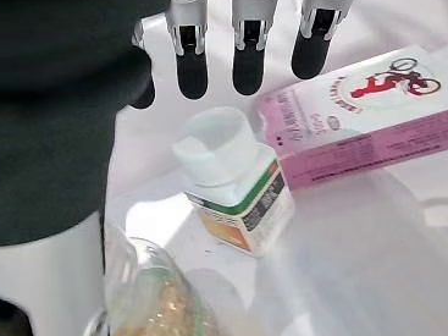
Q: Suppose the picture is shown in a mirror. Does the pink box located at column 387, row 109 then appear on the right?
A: no
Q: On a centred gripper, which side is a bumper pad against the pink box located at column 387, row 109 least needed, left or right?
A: left
